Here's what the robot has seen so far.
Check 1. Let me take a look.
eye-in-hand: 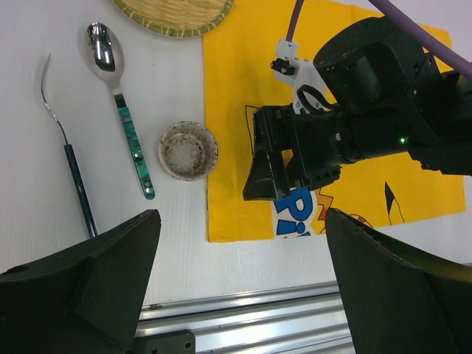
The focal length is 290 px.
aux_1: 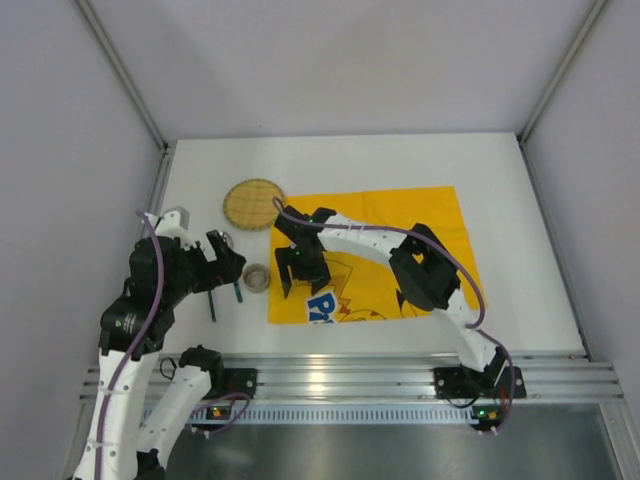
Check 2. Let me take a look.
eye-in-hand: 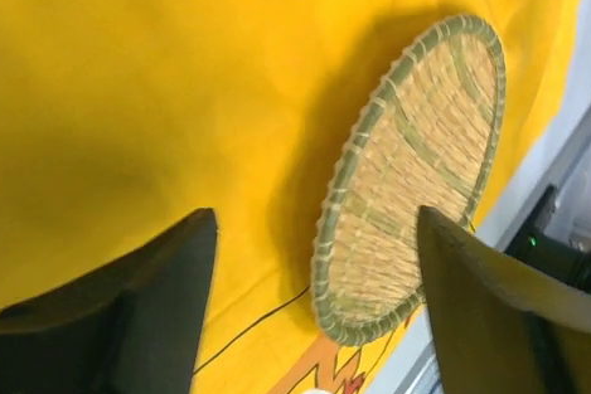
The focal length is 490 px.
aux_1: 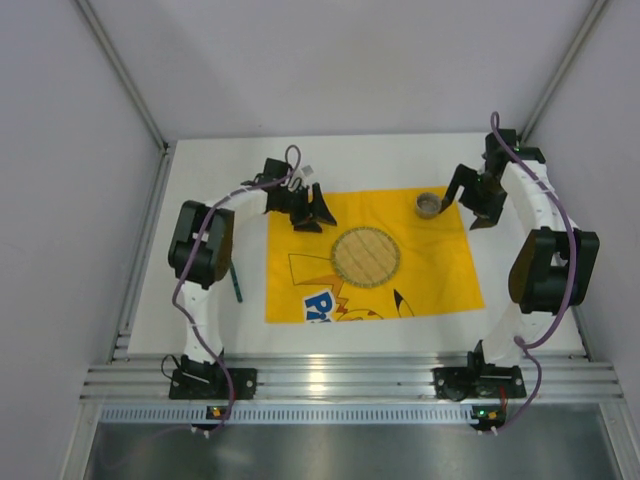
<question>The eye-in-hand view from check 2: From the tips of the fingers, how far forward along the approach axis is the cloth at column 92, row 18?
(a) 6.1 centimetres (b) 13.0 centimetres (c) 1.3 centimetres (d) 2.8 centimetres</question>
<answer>(c) 1.3 centimetres</answer>
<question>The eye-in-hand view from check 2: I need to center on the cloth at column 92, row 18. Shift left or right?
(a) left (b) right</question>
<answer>(a) left</answer>
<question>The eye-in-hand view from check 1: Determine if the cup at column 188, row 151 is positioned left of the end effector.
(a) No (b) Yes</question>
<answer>(b) Yes</answer>
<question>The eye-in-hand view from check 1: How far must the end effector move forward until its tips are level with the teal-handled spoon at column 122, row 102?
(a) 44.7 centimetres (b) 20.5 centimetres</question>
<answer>(b) 20.5 centimetres</answer>
